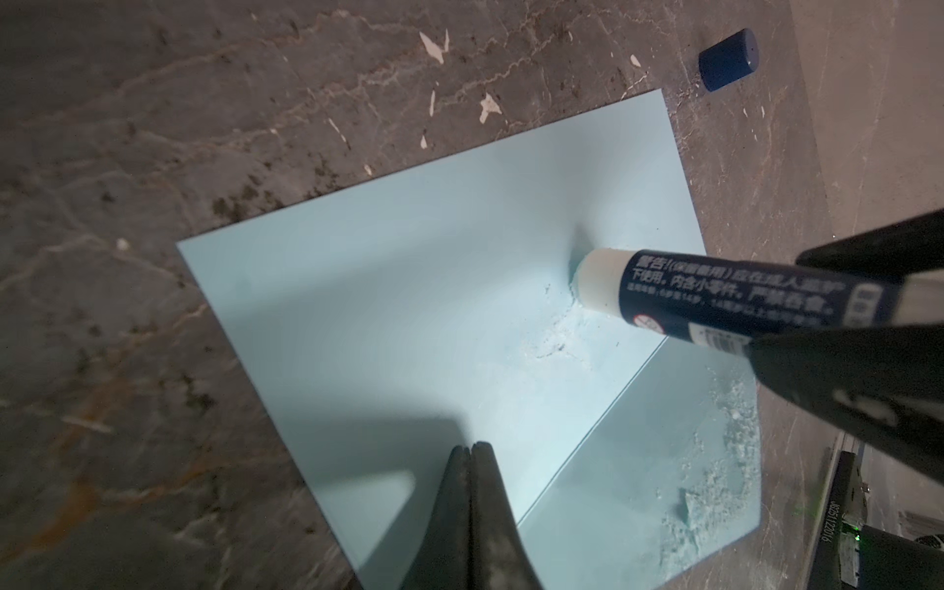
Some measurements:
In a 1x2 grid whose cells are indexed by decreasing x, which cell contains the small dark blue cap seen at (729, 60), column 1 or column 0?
column 0
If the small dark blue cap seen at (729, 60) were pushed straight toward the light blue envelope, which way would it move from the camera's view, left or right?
left
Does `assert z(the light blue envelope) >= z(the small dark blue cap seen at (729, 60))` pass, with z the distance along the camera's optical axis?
no
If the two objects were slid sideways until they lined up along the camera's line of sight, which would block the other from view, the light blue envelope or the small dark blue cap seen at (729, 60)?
the light blue envelope
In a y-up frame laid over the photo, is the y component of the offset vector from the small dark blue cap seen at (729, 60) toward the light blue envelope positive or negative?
negative
